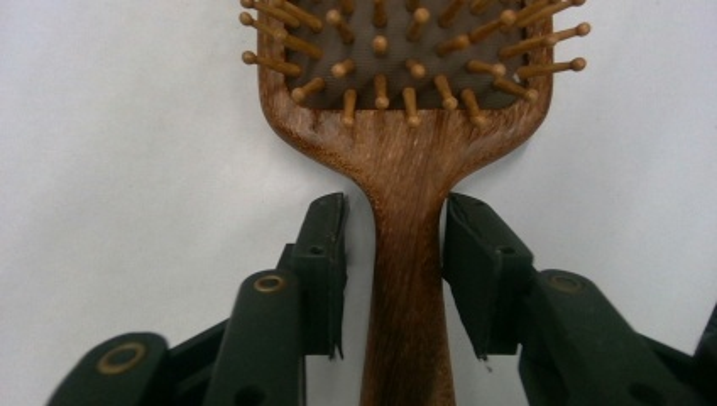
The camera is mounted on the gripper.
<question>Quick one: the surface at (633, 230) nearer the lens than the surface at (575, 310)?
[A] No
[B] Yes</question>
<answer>A</answer>
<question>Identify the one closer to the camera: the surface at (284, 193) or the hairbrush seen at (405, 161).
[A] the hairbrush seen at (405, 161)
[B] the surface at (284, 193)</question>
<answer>A</answer>
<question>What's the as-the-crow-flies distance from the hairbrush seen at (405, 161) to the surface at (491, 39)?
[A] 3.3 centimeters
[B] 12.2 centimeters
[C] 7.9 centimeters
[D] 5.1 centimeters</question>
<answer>A</answer>
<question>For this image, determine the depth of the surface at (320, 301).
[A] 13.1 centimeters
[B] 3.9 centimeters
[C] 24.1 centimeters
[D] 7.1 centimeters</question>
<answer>D</answer>
